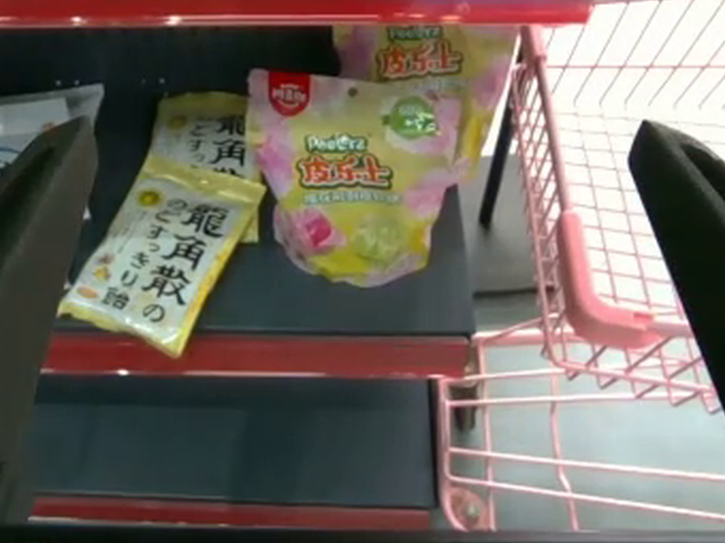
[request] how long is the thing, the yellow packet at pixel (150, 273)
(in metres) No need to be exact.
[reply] 0.18 meters
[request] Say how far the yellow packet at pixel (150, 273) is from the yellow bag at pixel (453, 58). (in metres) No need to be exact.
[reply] 0.34 meters
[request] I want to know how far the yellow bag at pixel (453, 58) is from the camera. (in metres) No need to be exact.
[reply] 0.65 meters
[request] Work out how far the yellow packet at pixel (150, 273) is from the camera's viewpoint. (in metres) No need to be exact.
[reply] 0.65 meters
